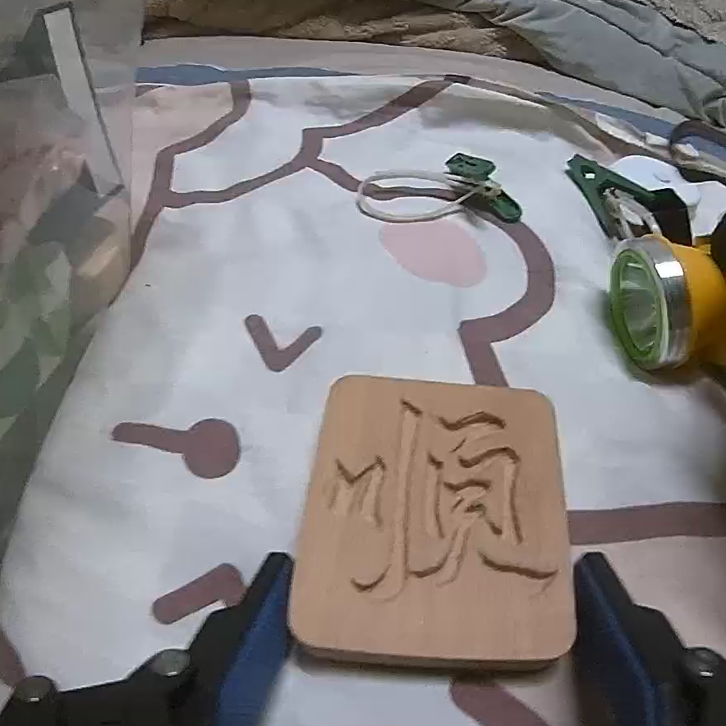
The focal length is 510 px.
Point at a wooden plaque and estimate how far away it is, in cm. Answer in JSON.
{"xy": [434, 535], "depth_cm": 11.0}
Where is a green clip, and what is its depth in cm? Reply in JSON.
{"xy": [461, 164], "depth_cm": 21.8}
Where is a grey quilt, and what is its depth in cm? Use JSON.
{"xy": [598, 20], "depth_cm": 39.8}
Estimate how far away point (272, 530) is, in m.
0.12
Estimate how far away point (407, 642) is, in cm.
9.6
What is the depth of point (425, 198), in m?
0.21
